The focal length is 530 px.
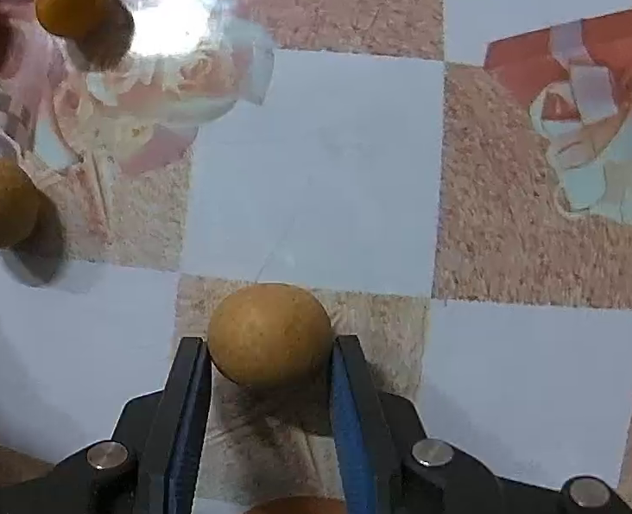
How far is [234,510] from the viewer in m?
0.13

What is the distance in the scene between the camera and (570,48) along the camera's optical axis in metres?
0.13

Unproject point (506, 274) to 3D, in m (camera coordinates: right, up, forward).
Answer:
(0.050, -0.005, 0.133)

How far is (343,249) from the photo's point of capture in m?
0.14

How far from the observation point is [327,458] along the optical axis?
133mm

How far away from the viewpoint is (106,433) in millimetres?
136

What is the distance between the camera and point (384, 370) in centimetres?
13.4

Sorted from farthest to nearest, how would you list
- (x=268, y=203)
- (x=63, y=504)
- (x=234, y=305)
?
1. (x=268, y=203)
2. (x=234, y=305)
3. (x=63, y=504)

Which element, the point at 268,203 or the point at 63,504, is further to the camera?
the point at 268,203

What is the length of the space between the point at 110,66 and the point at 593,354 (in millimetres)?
160

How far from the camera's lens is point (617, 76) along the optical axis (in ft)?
0.44

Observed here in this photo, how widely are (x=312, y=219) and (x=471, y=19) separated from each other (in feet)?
0.24

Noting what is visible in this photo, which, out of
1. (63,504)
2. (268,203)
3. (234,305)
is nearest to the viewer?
(63,504)

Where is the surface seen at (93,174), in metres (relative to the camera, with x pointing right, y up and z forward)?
(-0.063, 0.023, 0.140)

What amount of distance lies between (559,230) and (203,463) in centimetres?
11.4

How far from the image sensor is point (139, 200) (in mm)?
138

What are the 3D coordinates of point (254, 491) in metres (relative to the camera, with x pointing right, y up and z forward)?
(-0.016, -0.064, 0.133)

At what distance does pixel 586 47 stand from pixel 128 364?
0.16 m

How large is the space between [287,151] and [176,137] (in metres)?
0.03

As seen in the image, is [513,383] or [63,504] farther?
[513,383]

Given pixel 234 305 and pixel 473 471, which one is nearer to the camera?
pixel 473 471

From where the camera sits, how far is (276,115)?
137 millimetres
